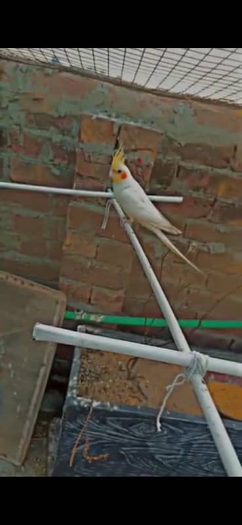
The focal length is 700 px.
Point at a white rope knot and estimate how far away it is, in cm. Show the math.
Location: (183, 377)
Opposite edges: (156, 427), (203, 355)
Apparent size = sqrt((203 - 156)^2 + (427 - 355)^2) = 86 px
True size ≈ 14.5 cm
Distance from the camera = focal length * true size / apparent size = 700 * 14.5 / 86 = 118.0 cm
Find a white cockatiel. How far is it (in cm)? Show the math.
Location: (140, 204)
Opposite edges: (111, 165), (200, 272)
Apparent size = sqrt((200 - 111)^2 + (272 - 165)^2) = 139 px
True size ≈ 32.7 cm
Distance from the camera = focal length * true size / apparent size = 700 * 32.7 / 139 = 164.7 cm
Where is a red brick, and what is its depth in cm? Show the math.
Location: (199, 153)
Opposite edges: (161, 147), (231, 158)
Apparent size = sqrt((231 - 161)^2 + (158 - 147)^2) = 71 px
True size ≈ 20.1 cm
Distance from the camera = focal length * true size / apparent size = 700 * 20.1 / 71 = 198.2 cm
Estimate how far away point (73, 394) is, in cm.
199.6
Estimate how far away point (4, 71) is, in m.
1.931
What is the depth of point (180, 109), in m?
1.932
